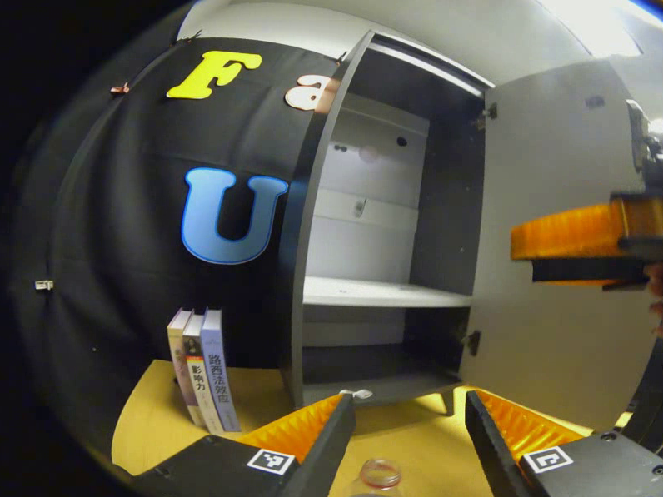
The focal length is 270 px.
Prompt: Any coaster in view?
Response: No.

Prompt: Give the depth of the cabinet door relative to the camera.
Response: 0.346 m.

